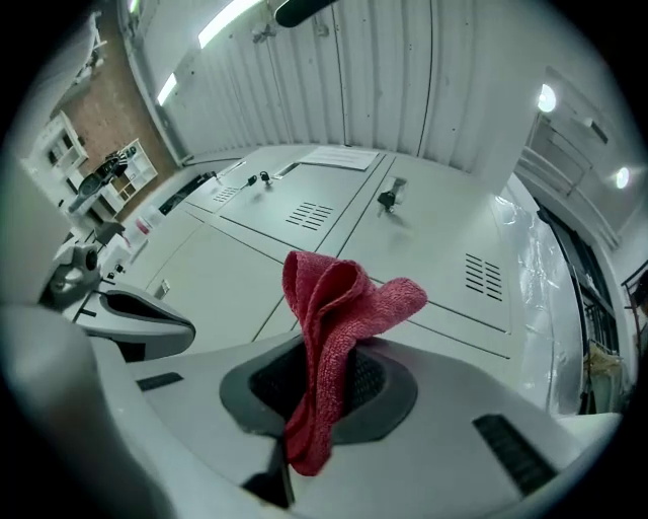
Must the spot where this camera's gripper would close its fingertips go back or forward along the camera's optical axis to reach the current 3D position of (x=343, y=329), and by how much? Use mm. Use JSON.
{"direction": "back", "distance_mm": 31}

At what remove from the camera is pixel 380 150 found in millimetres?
1290

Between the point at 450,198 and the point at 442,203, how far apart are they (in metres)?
0.038

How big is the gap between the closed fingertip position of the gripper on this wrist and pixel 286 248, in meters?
0.143

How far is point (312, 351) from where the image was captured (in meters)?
0.078

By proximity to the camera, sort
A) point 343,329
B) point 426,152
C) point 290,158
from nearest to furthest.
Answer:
point 343,329 → point 290,158 → point 426,152

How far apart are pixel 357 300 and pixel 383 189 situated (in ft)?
0.949

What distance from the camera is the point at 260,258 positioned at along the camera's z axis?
219mm

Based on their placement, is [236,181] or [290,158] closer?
[236,181]

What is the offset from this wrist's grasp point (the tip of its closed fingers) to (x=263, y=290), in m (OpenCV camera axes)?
(-0.070, -0.007, 0.081)

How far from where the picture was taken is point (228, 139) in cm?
217.8

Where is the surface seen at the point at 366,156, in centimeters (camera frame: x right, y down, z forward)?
(12.9, -29.9, 41.0)

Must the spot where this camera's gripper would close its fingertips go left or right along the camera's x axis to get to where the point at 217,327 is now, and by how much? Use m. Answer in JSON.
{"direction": "left", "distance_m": 0.128}

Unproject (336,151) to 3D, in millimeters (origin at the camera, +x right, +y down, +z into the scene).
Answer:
(44, -346, 454)

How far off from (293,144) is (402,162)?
1.906 m

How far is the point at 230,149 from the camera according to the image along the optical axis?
2.391 m

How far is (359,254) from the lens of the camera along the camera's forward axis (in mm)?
205

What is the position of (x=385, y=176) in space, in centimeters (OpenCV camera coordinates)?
(14.8, -18.7, 32.8)

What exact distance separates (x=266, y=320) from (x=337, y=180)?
0.314 m

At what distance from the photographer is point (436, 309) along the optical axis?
5.83 inches

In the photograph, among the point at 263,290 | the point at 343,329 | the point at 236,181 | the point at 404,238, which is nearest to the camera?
the point at 343,329

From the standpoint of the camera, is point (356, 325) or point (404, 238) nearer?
point (356, 325)

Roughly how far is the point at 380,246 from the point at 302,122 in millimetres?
1974

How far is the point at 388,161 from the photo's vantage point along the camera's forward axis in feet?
1.255

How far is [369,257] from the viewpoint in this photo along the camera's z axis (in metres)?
0.201

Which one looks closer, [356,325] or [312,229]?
[356,325]

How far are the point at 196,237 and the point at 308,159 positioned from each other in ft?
1.227
